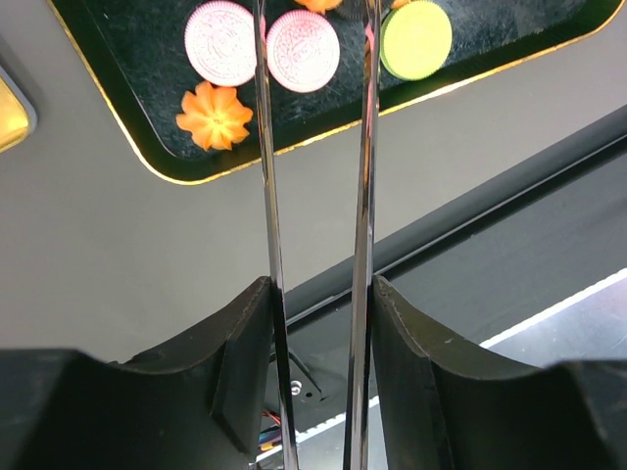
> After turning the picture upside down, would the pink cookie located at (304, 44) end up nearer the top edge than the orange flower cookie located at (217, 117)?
no
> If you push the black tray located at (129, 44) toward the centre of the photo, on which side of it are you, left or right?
left
